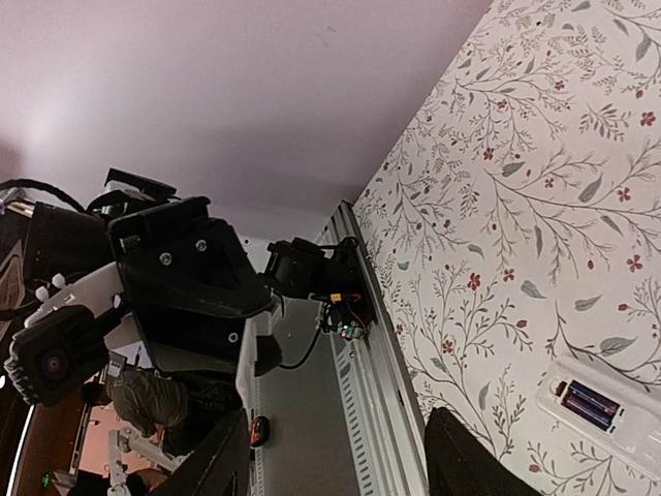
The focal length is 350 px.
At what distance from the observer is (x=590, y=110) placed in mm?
275

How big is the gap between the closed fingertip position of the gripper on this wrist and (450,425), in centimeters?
3.3

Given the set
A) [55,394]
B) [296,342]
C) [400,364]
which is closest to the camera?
[55,394]

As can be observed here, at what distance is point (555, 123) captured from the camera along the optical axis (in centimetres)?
31.6

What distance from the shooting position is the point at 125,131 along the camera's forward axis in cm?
58.4

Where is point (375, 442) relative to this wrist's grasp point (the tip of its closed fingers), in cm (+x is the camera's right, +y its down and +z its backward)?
(5.4, 19.6, -30.5)

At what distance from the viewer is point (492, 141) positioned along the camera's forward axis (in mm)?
401

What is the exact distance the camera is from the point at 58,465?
91.15 inches

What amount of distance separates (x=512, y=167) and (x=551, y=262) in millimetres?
129

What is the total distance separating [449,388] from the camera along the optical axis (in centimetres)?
33.8

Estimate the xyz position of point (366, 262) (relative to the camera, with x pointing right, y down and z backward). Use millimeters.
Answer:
(56, 27, -585)

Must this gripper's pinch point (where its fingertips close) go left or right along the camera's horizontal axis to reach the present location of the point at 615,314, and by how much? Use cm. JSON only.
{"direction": "right", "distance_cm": 21.9}

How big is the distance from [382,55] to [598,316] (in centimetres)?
54.5

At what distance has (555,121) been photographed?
317 millimetres

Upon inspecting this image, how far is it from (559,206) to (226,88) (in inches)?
21.91

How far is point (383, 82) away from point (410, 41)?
9.3cm

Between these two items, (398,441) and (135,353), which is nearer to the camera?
(398,441)

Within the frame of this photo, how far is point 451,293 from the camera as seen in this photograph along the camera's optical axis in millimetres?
386

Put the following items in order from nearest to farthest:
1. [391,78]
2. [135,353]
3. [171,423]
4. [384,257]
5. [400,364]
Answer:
[400,364] < [384,257] < [391,78] < [171,423] < [135,353]

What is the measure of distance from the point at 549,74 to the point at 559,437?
1.269 feet

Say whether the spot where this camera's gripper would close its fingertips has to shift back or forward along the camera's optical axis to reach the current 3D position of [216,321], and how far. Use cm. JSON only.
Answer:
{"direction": "forward", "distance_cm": 9.4}

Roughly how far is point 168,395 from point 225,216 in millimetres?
2489

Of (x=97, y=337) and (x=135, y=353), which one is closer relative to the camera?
(x=97, y=337)

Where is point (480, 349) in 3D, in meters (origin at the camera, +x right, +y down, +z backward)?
(0.149, 0.103, -0.322)

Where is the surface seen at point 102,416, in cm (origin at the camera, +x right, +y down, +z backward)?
(-230.0, 170.7, -273.6)

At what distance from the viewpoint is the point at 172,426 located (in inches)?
93.85

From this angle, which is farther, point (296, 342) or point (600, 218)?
point (296, 342)
